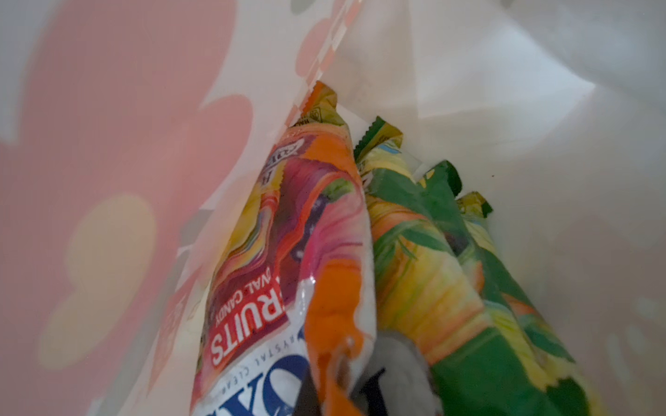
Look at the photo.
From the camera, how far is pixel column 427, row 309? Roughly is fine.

0.10 m

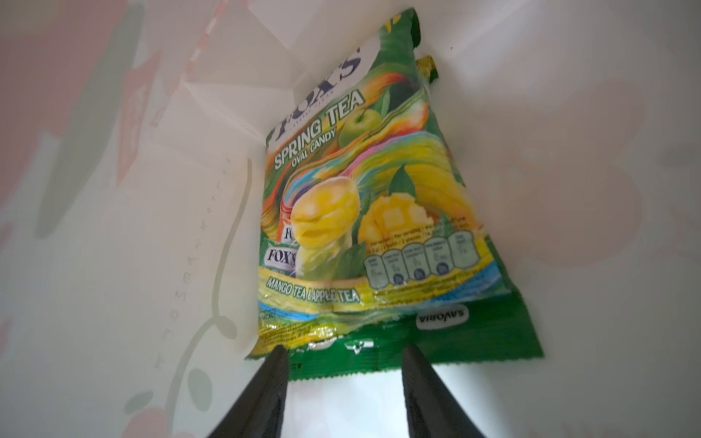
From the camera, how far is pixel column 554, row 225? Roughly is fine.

0.11 m

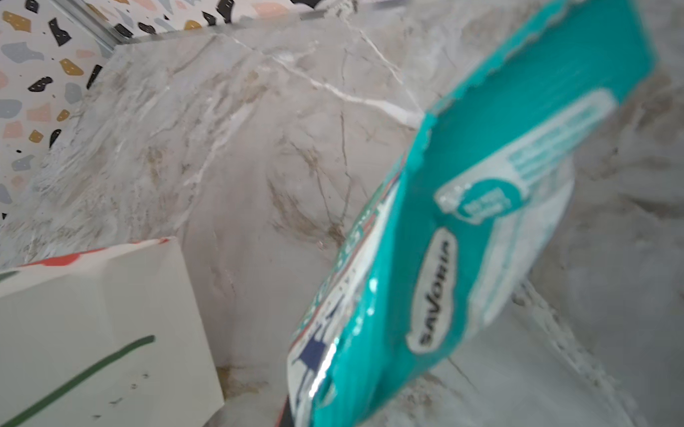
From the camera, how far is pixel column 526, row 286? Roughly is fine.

0.17 m

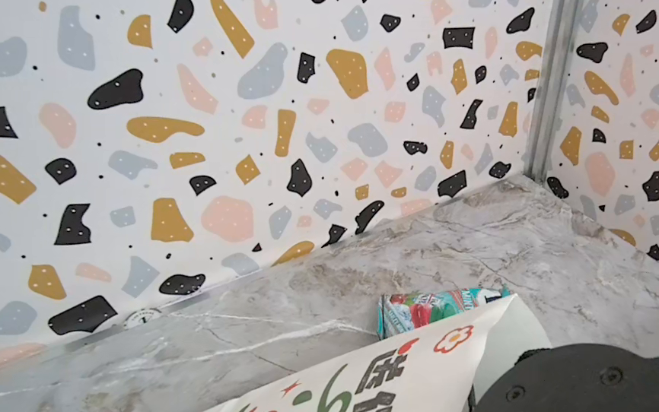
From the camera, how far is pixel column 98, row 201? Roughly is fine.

0.57 m

